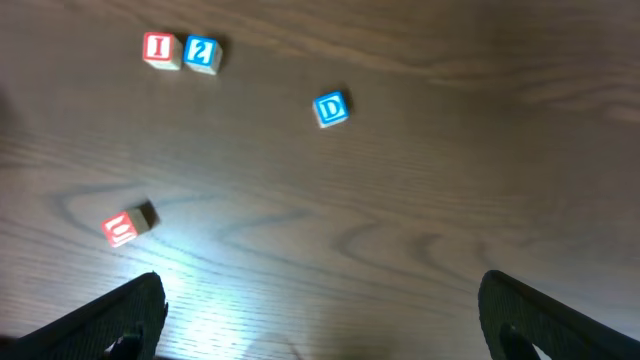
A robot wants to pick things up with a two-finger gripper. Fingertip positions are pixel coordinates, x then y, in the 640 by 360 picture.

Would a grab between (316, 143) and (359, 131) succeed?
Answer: No

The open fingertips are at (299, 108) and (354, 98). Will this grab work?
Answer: Yes

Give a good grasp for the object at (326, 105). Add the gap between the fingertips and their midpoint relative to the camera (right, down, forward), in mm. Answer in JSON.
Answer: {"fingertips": [[307, 120], [350, 105]], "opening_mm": 53, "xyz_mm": [14, -76, 376]}

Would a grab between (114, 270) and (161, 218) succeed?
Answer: No

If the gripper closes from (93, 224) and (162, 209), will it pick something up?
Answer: Yes

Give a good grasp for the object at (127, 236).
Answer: [[104, 252], [154, 202]]

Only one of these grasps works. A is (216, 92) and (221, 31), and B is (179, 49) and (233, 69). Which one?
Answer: A

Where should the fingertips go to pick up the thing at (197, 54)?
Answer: [[198, 91], [221, 31]]

